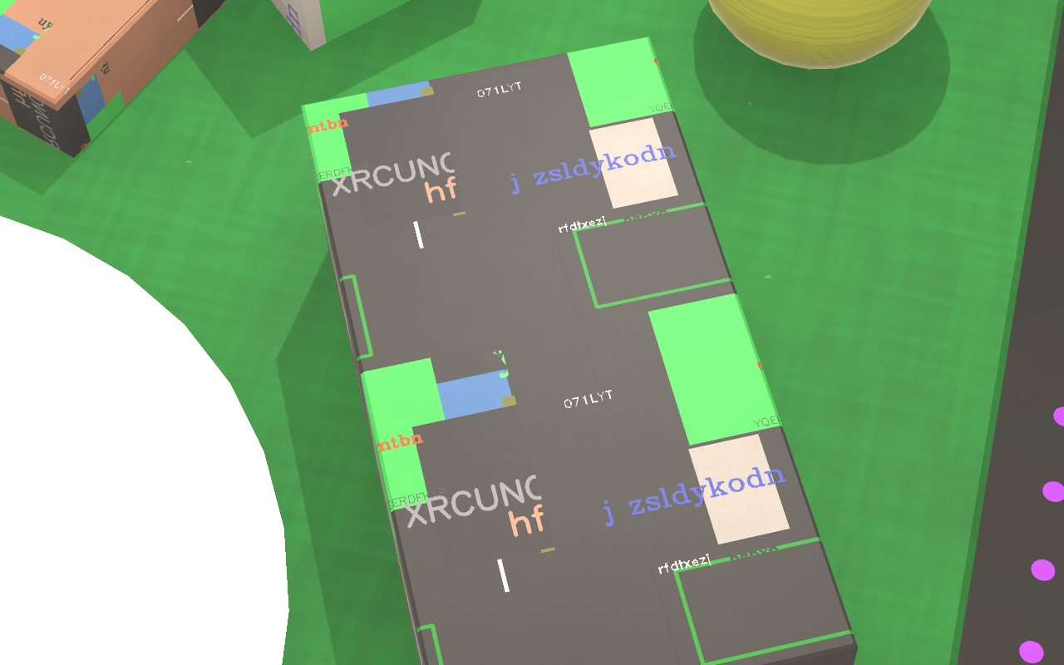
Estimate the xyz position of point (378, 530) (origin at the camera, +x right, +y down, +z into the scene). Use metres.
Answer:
(-0.038, 0.049, 0.514)

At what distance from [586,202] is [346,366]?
8.9cm

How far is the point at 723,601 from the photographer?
0.43m

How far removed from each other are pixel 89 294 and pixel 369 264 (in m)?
0.09

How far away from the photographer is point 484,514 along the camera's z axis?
17.52 inches

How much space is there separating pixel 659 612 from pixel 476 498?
47 millimetres

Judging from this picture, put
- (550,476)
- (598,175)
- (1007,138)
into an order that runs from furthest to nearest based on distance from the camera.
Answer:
(1007,138) > (598,175) > (550,476)

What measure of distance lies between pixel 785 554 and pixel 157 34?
25.0 centimetres

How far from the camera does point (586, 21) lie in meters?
0.60

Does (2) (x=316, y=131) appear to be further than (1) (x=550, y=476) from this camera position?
Yes

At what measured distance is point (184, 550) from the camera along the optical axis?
498 mm

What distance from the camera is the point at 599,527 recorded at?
17.42 inches

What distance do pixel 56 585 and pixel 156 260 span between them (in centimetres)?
9.8

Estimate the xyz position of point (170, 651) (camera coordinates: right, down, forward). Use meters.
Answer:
(-0.084, 0.074, 0.485)

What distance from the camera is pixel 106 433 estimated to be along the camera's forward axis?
1.698 feet

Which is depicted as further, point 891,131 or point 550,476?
point 891,131

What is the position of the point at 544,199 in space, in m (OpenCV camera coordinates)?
(0.003, -0.031, 0.488)

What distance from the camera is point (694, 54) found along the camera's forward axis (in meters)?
0.59

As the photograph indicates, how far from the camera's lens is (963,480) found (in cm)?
51.7

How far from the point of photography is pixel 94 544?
506mm

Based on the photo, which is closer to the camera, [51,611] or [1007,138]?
[51,611]

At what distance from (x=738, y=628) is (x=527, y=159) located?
0.13m

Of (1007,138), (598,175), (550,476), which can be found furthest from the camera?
(1007,138)
